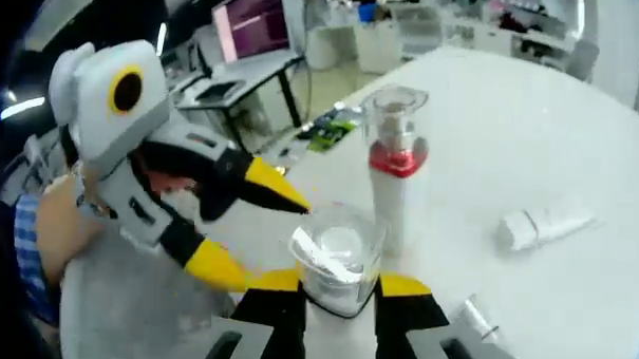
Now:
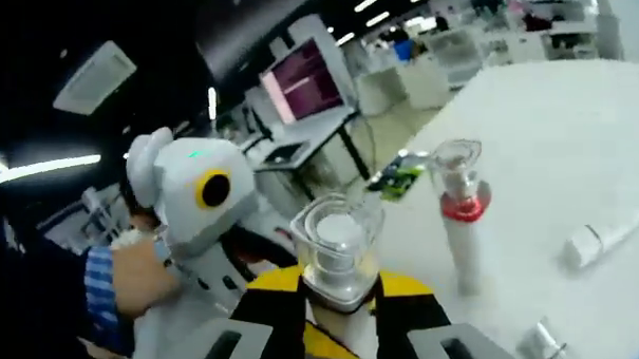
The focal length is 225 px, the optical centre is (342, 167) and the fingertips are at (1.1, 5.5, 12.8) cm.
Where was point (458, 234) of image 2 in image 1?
[386, 189]
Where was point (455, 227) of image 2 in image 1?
[383, 181]
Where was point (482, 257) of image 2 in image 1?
[410, 217]
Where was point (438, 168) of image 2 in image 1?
[374, 111]
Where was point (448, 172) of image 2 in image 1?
[385, 116]
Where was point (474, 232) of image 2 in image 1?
[404, 190]
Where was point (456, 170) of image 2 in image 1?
[394, 115]
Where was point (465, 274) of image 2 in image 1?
[389, 233]
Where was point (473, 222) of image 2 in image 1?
[404, 178]
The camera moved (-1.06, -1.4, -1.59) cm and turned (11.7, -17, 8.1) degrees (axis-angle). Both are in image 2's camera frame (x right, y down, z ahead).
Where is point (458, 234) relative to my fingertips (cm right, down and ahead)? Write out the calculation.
Same point in image 1: (386, 189)
Lens distortion: too large to triangulate
Depth: about 15.8 cm
Right of the camera: about 9.3 cm
Down from the camera: about 5.4 cm
Offset = (right, down, depth) - fingertips = (9.3, 5.4, 15.8) - (1.1, 5.5, 12.8) = (8.2, -0.1, 3.0) cm
Between the fingers? no
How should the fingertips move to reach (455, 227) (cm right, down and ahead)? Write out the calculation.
Same point in image 1: (383, 181)
Lens distortion: too large to triangulate
Depth: about 15.6 cm
Right of the camera: about 8.8 cm
Down from the camera: about 4.7 cm
Offset = (right, down, depth) - fingertips = (8.8, 4.7, 15.6) - (1.1, 5.5, 12.8) = (7.7, -0.8, 2.8) cm
Between the fingers? no
